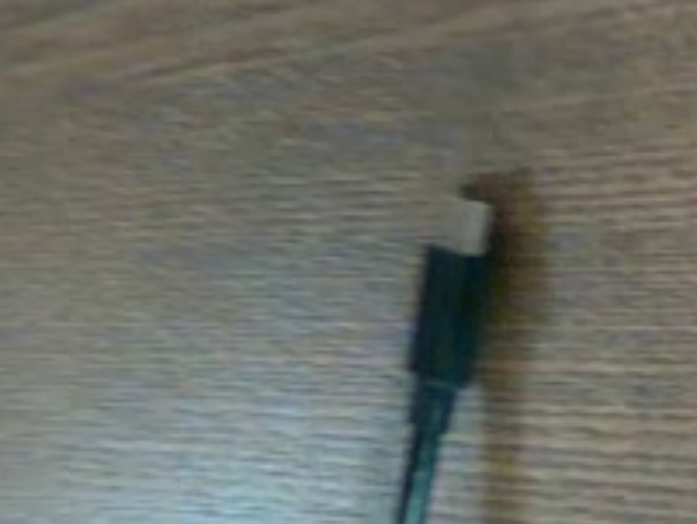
distance camera the point at (x=511, y=449)
Use a full sentence.
Along the camera's viewing axis, the point at (x=511, y=449) is 16.0 centimeters out.

distance camera the point at (x=154, y=314)
Use a full sentence.
Along the camera's viewing axis, the point at (x=154, y=314) is 19.1 centimeters out.

distance camera the point at (x=143, y=175)
Use a full sentence.
Along the camera's viewing axis, the point at (x=143, y=175) is 18.7 centimeters out.

distance camera the point at (x=50, y=473)
Use a full sentence.
Along the camera's viewing axis, the point at (x=50, y=473) is 21.2 centimeters out.

distance camera the point at (x=691, y=449)
Use a full sentence.
Along the camera's viewing axis, the point at (x=691, y=449) is 14.6 centimeters out.

